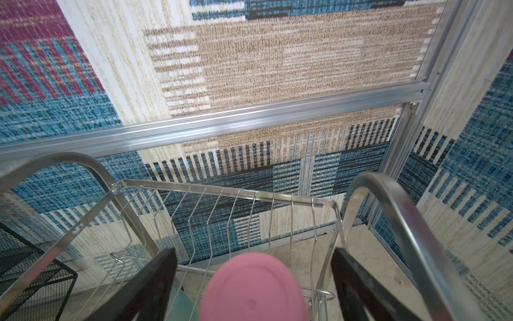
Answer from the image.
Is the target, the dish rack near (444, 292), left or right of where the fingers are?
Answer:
Right
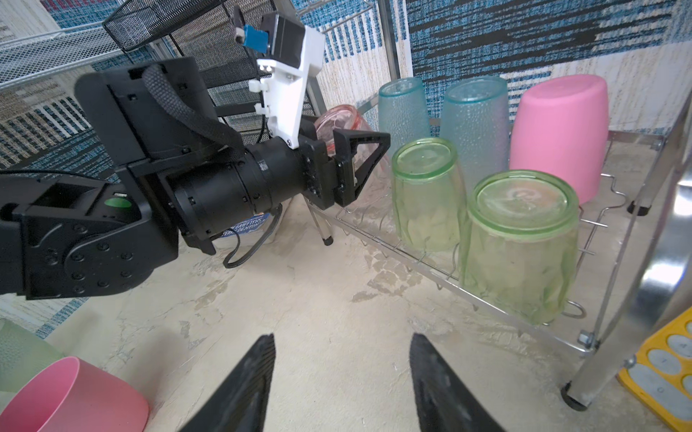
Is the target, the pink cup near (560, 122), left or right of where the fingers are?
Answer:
Right
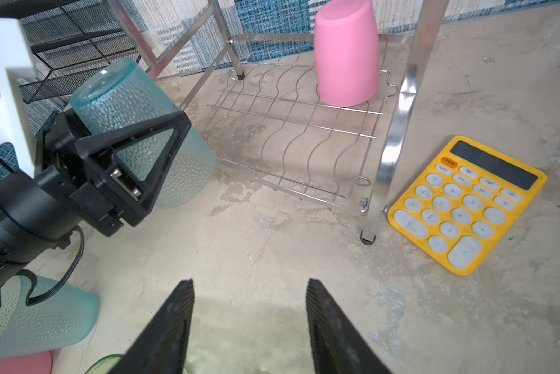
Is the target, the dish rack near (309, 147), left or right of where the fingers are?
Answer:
Right
